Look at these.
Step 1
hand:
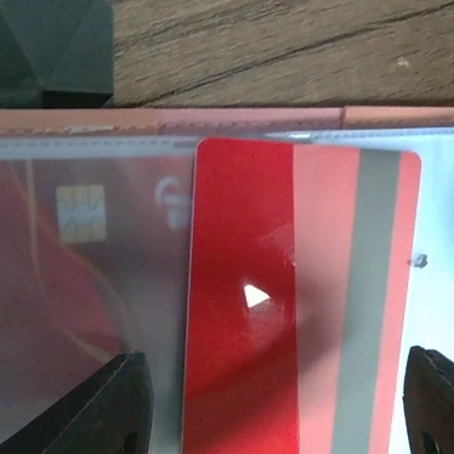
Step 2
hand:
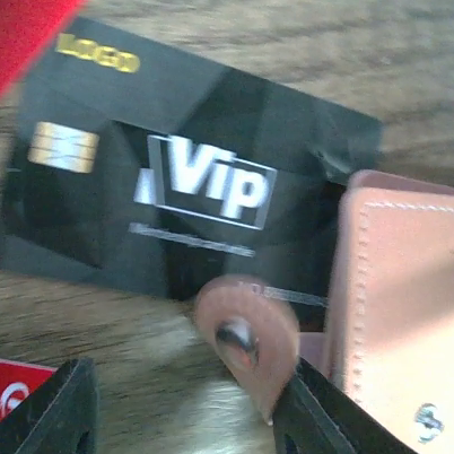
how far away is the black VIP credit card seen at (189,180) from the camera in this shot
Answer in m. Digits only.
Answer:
0.099
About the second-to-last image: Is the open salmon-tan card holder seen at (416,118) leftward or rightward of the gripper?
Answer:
right
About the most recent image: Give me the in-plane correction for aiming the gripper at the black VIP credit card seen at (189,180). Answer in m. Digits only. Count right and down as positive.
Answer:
+0.001, -0.038
